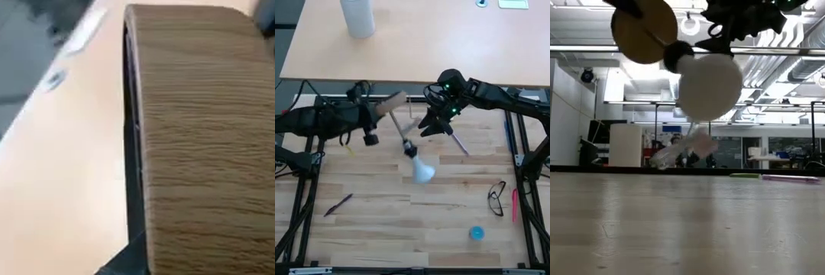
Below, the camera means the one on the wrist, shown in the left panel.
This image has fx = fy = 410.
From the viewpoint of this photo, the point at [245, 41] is 0.097 meters away.
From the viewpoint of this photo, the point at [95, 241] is 0.676 meters away.
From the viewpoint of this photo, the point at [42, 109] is 1.135 meters away.
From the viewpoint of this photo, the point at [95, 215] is 0.716 meters away.
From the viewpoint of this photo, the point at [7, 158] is 1.102 meters away.
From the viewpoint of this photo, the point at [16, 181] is 0.988 meters away.
